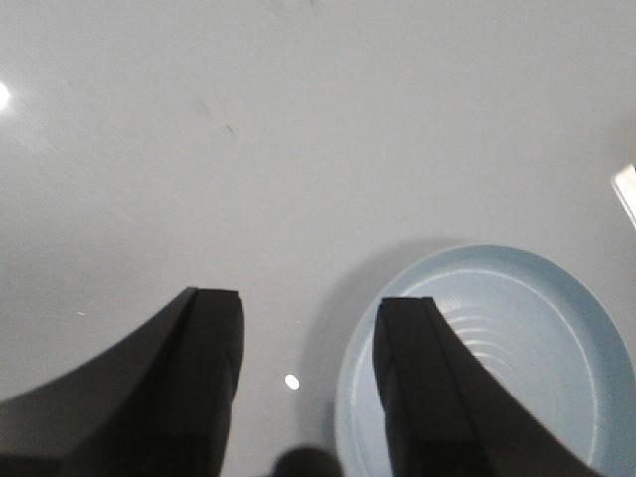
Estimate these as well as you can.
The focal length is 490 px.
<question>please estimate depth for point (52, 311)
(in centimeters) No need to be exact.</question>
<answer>24 cm, roughly.</answer>
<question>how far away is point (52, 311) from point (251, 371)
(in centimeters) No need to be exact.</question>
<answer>Around 10 cm.</answer>
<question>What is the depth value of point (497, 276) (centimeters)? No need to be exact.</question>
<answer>30 cm.</answer>
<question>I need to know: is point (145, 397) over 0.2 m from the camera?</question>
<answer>no</answer>
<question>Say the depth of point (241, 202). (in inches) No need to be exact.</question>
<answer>Roughly 11 in.</answer>
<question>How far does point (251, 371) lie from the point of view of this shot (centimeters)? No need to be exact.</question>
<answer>About 26 cm from the camera.</answer>
